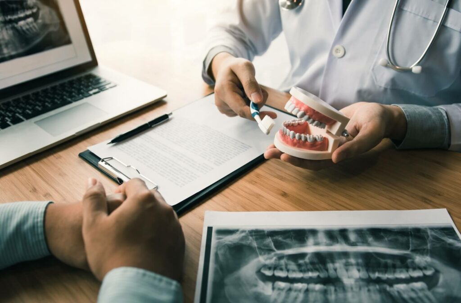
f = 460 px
width across the shirt cuff located at 424,128 ... 6.4 cm
farther from lens, the black pen or the black clipboard located at 198,194 ... The black pen
width across the black pen ... 1.0 cm
